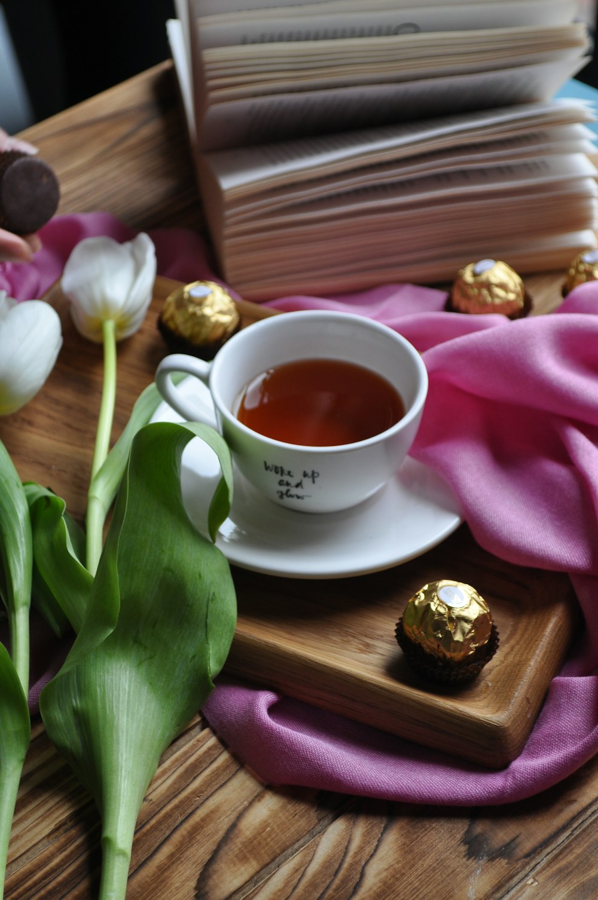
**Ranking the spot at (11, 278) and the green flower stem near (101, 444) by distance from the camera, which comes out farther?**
Between the green flower stem near (101, 444) and the spot at (11, 278), the one that lies farther from the camera is the spot at (11, 278).

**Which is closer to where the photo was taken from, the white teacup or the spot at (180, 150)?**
Between the white teacup and the spot at (180, 150), the one closer to the camera is the white teacup.

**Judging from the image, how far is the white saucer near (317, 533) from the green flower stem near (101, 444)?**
Measured in 3D, the distance from the white saucer near (317, 533) to the green flower stem near (101, 444) is 11.5 cm.

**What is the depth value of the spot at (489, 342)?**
The z-distance from the camera to the spot at (489, 342) is 64.3 cm.

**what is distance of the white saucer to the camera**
The white saucer sits 60.5 cm from the camera.

